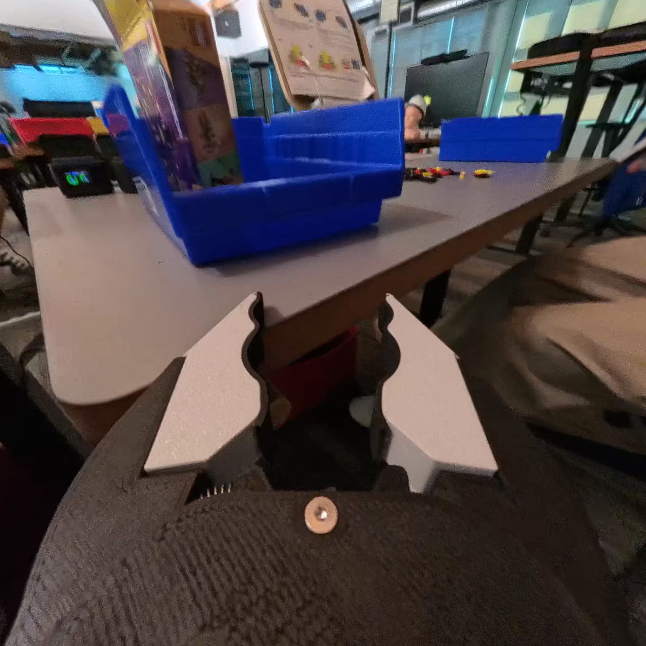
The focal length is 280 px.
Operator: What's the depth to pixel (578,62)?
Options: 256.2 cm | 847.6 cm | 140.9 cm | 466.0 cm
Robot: 140.9 cm
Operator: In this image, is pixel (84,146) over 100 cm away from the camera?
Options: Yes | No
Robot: No
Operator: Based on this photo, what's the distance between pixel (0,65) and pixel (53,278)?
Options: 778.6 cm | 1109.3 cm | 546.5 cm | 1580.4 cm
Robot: 778.6 cm
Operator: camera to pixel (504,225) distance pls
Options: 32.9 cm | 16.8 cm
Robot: 32.9 cm
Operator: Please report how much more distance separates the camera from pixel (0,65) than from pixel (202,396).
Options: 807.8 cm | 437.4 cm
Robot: 437.4 cm
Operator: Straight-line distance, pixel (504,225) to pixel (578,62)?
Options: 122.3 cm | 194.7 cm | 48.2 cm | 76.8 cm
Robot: 194.7 cm
